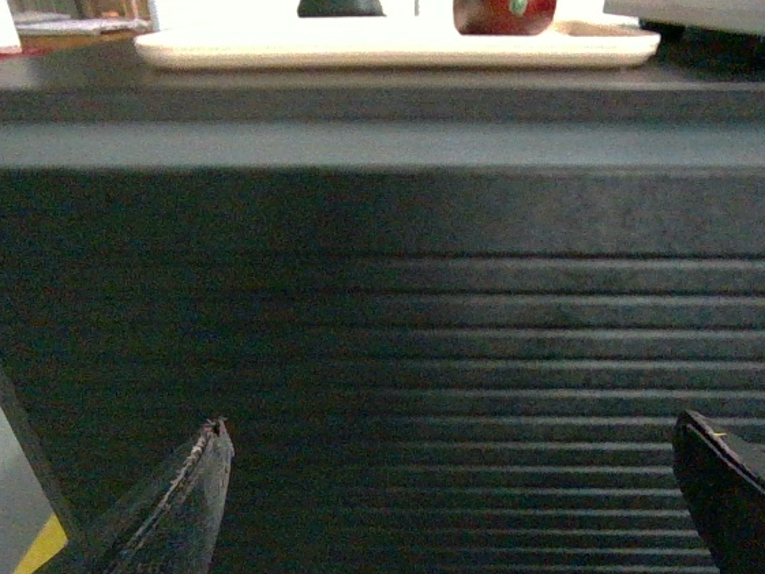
For alignment with the dark red mango located at <502, 2>, is a rightward move of the end effector required? Return a boolean.
True
From the wrist camera's point of view, how high or low is the dark red mango located at <502, 2> relative to the gripper's aim?
Up 6.3 cm
How far does the arm still need to advance before the fingertips are even with the dark red mango located at <502, 2>?
36.5 cm
